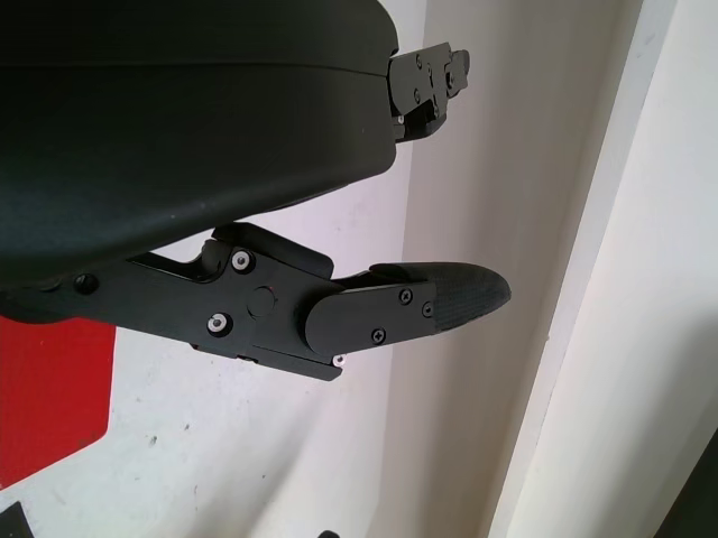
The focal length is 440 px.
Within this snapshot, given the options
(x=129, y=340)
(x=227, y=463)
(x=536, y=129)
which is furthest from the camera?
(x=536, y=129)

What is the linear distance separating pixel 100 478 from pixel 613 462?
649 mm

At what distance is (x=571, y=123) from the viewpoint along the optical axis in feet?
1.368

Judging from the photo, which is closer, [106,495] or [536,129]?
[106,495]

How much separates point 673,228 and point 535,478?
1.260ft

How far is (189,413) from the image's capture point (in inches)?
9.06

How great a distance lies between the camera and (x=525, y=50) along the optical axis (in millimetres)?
415

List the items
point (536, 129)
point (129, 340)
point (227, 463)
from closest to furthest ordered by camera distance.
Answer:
1. point (129, 340)
2. point (227, 463)
3. point (536, 129)

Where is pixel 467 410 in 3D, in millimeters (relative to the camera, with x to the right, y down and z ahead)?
(143, 192, 576)

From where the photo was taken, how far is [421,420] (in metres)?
0.616

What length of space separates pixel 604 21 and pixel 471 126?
0.463ft

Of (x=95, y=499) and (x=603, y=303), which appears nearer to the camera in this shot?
(x=95, y=499)

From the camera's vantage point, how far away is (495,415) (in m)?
0.559

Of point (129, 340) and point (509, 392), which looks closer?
point (129, 340)

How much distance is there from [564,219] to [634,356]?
0.221 m

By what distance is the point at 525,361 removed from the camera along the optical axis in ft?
1.696

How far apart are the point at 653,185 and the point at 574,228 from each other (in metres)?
0.096

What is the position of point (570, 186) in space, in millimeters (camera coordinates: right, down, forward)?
(211, -78, 435)

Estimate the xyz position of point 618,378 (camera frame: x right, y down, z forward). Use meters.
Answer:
(0.326, 0.142, 0.546)

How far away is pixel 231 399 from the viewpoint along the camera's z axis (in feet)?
0.868

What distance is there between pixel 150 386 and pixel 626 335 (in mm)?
526

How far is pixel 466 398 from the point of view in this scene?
1.872 feet

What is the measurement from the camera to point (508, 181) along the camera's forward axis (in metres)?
0.461
